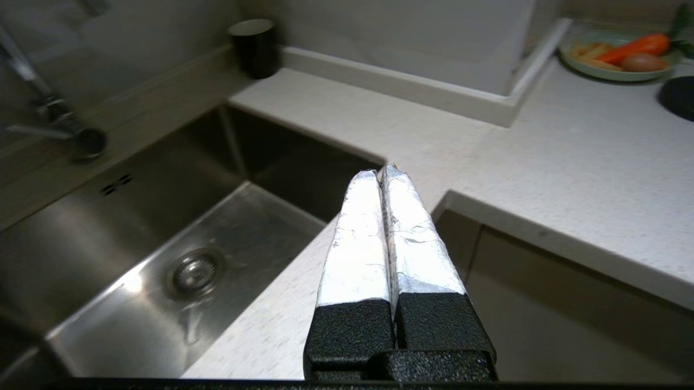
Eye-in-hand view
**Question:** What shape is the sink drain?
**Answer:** round

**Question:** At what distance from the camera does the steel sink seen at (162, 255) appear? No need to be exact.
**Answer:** Approximately 681 millimetres.

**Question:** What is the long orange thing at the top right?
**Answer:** a carrot

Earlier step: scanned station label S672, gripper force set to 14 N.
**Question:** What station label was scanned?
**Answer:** S672

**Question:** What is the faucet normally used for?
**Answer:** running water

